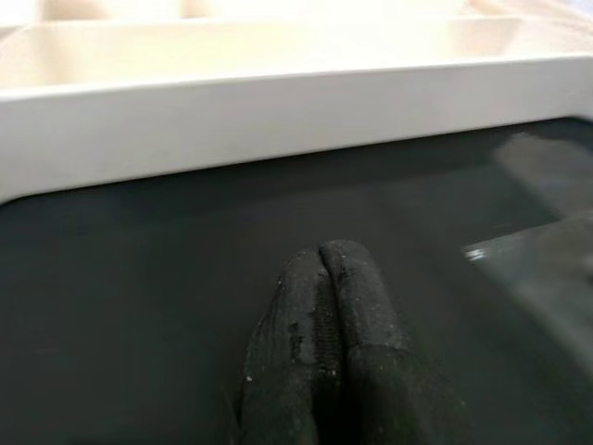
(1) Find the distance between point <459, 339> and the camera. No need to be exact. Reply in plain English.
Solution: Point <459, 339> sits about 0.13 m away.
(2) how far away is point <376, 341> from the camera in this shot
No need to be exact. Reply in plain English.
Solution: 0.06 m.
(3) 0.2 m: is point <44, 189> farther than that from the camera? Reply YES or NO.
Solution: NO
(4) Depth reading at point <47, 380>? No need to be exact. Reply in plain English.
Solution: That's 0.10 m.
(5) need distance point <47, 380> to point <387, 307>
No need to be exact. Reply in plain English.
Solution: Just about 0.10 m.
